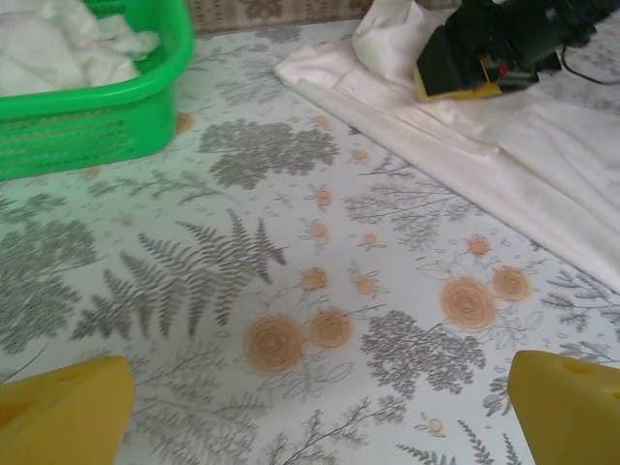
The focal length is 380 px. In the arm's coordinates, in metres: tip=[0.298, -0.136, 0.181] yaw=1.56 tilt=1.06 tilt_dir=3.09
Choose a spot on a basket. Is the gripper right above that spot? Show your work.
Basket: pixel (97, 126)
Spot straight below the gripper: (303, 443)
Error right in the picture ≈ -0.160 m
Error up in the picture ≈ 0.206 m
Picture right, in the arm's axes = (cos(yaw), sin(yaw)) = (cos(1.56), sin(1.56)) = (0.011, 1.000)
Picture up, in the arm's axes = (-sin(yaw), cos(yaw)) = (-1.000, 0.011)
Move = error right × picture right + error up × picture up = -0.160 × (0.011, 1.000) + 0.206 × (-1.000, 0.011) = (-0.208, -0.158) m
New position = tip + move = (0.298, -0.136) + (-0.208, -0.158) = (0.090, -0.294) m
Length of the move = √((-0.208)² + (-0.158)²) = 0.261 m
Lined up (within 0.02 m)? 0.261 ≥ 0.02, so no
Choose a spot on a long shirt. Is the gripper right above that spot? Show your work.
Long shirt: pixel (523, 165)
Spot straight below the gripper: (303, 443)
Error right in the picture ≈ 0.212 m
Error up in the picture ≈ 0.233 m
Picture right, in the arm's axes = (cos(yaw), sin(yaw)) = (cos(1.56), sin(1.56)) = (0.011, 1.000)
Picture up, in the arm's axes = (-sin(yaw), cos(yaw)) = (-1.000, 0.011)
Move = error right × picture right + error up × picture up = 0.212 × (0.011, 1.000) + 0.233 × (-1.000, 0.011) = (-0.231, 0.215) m
New position = tip + move = (0.298, -0.136) + (-0.231, 0.215) = (0.067, 0.079) m
Length of the move = √((-0.231)² + 0.215²) = 0.316 m
Lined up (within 0.02 m)? 0.316 ≥ 0.02, so no
